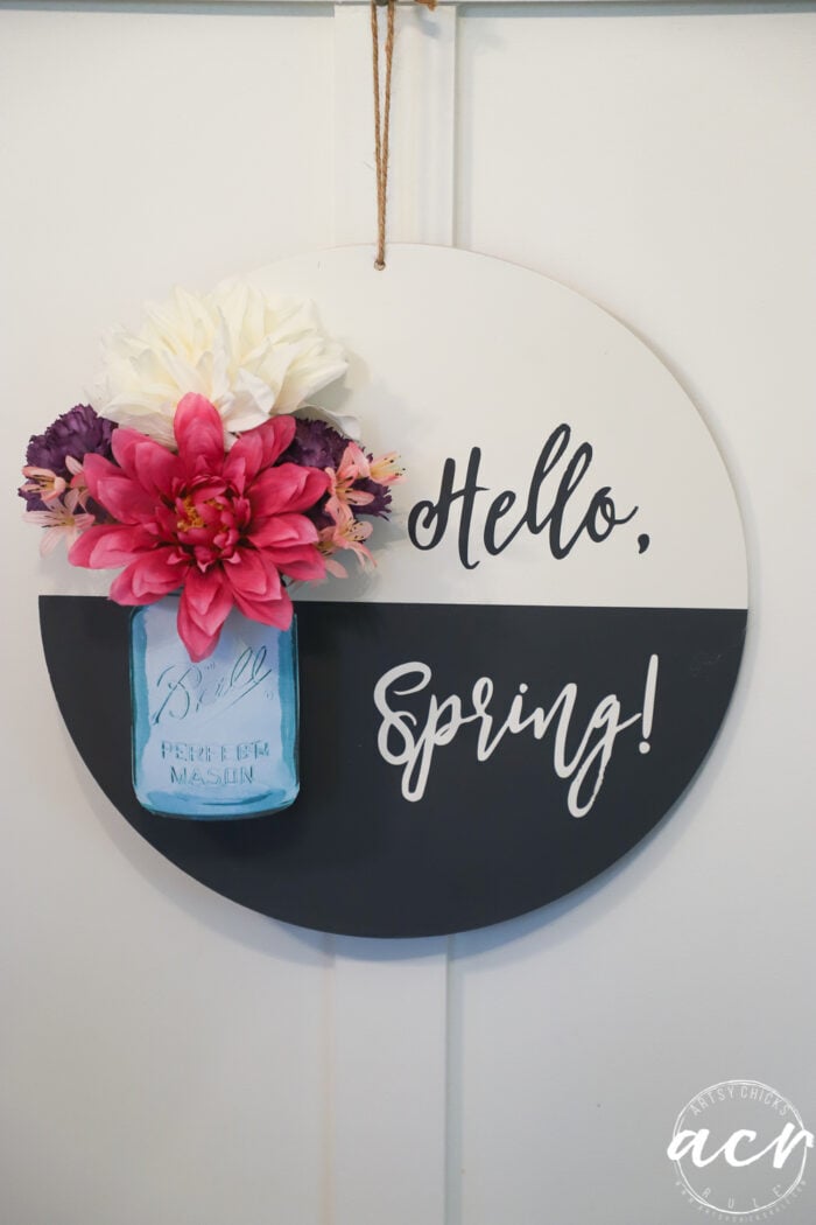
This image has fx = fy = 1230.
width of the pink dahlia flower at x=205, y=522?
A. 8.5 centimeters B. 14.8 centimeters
B
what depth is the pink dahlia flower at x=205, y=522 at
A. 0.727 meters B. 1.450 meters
A
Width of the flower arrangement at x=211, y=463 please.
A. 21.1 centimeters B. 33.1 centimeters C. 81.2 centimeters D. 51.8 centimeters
A
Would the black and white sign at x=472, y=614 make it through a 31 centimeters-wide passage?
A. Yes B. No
B
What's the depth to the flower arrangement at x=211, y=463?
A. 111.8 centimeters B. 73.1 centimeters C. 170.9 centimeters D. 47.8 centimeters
B
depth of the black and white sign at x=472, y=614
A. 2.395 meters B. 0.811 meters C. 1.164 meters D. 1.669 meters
B
